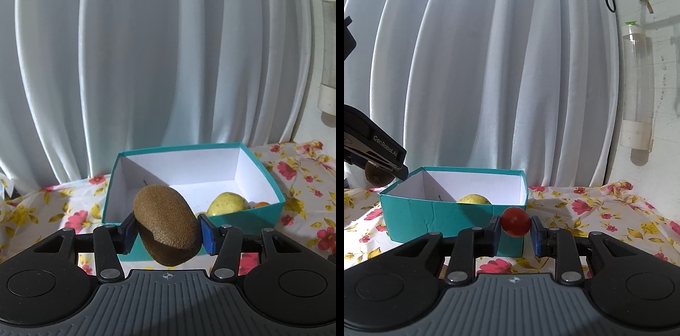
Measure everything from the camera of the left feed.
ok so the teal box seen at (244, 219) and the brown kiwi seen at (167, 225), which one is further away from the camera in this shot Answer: the teal box
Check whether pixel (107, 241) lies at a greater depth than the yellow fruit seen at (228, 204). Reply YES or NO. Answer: NO
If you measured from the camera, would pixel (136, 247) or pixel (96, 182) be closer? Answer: pixel (136, 247)
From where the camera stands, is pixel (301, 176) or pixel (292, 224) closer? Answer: pixel (292, 224)
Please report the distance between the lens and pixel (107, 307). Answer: 4.4 centimeters
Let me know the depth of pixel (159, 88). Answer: 43.6 centimeters
